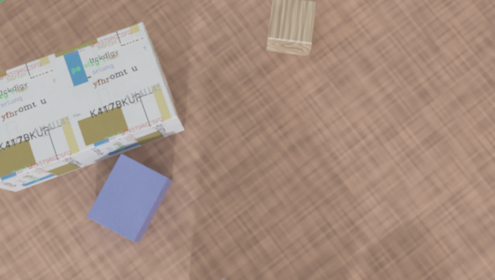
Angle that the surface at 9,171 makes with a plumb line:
90°
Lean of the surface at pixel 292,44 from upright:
1°
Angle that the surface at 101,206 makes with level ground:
0°
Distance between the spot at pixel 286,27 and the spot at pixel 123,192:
0.154 meters
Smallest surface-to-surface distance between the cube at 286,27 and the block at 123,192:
0.114 meters
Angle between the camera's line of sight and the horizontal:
81°
